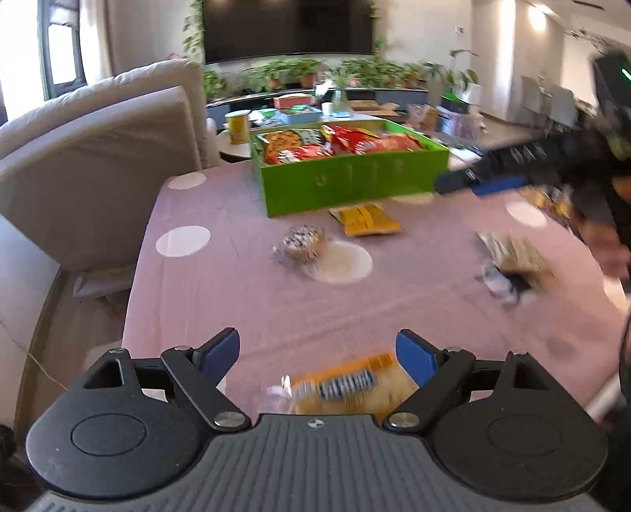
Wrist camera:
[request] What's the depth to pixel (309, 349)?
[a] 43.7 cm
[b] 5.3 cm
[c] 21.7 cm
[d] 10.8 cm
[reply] c
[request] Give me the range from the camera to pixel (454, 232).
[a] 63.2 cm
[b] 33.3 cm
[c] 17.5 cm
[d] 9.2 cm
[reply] b
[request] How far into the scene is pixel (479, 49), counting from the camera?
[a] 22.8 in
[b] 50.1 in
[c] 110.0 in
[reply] c
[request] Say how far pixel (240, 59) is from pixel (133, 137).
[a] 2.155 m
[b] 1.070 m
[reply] a
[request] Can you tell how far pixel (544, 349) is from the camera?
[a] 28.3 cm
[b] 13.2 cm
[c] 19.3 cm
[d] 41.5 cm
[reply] c
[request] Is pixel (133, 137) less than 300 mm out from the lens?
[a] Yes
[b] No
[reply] b
